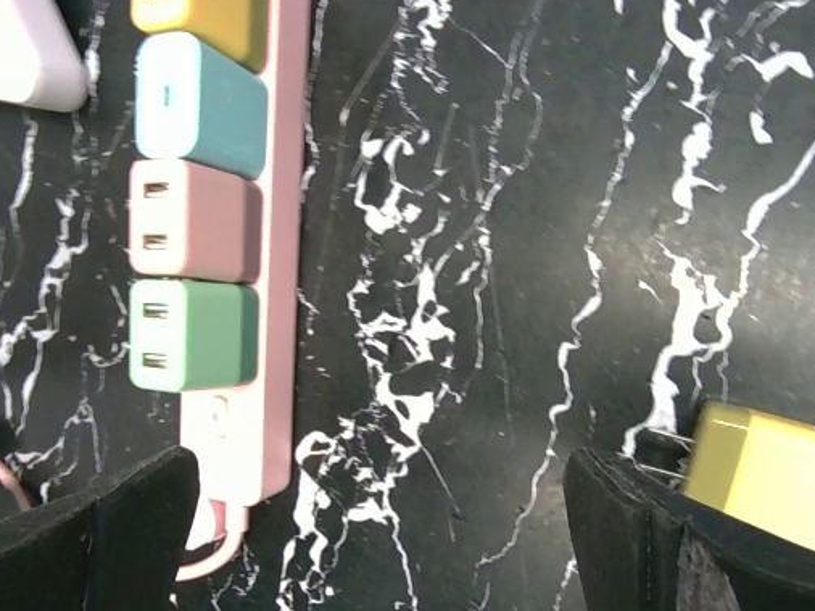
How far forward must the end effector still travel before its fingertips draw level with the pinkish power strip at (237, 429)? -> That'd be 3.1 inches.
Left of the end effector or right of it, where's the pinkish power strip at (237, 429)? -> For the pinkish power strip at (237, 429), it's left.
